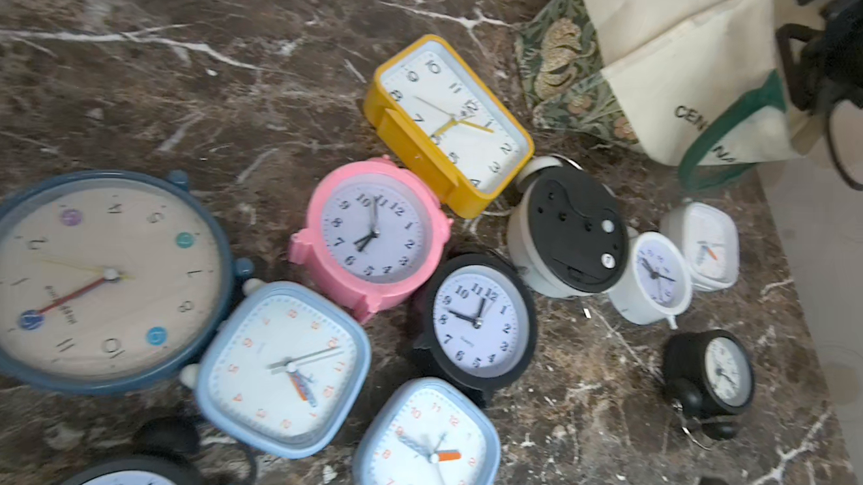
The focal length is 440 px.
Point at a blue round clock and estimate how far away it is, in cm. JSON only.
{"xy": [99, 269], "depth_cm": 25.5}
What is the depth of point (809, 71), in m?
0.368
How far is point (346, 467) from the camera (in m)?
0.309
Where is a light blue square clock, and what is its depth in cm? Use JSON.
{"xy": [429, 450], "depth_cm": 31.1}
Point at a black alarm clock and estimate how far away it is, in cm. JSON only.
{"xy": [473, 320], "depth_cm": 35.7}
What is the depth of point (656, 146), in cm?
48.0
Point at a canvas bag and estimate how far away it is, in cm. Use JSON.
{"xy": [646, 55], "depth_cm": 42.1}
